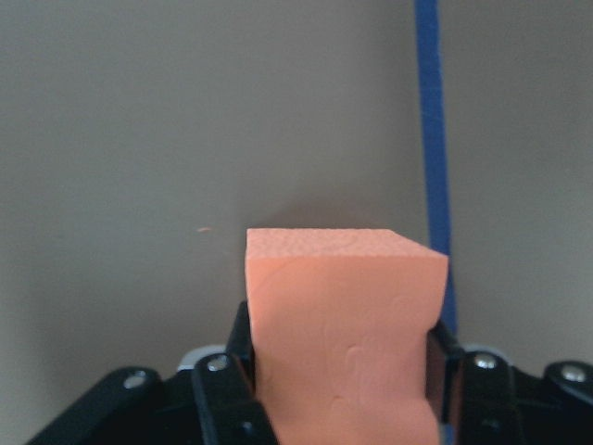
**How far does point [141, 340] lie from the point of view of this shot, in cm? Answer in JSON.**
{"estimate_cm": 20.6}

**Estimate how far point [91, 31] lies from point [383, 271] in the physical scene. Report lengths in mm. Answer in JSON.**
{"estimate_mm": 167}

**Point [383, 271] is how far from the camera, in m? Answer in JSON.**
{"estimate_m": 0.126}

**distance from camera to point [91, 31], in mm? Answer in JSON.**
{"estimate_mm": 192}

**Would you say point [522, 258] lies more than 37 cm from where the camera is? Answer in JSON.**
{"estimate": false}

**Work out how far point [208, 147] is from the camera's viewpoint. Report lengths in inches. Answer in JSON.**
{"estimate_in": 7.7}

